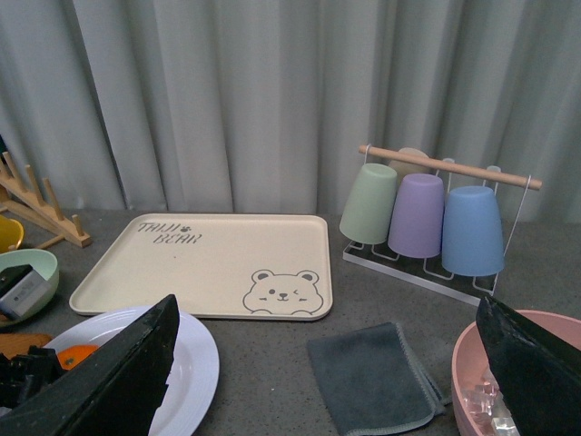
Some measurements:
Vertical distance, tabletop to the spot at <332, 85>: 0.251m.
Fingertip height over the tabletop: 0.298m.
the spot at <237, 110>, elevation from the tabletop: 0.212m.
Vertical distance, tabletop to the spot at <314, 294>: 0.000m.
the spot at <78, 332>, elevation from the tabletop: 0.034m.
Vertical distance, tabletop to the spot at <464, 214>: 0.137m.
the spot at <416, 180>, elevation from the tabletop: 0.161m.
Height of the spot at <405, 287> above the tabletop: 0.000m.
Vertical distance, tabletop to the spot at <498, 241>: 0.108m.
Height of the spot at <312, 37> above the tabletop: 0.329m.
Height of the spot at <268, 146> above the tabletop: 0.147m.
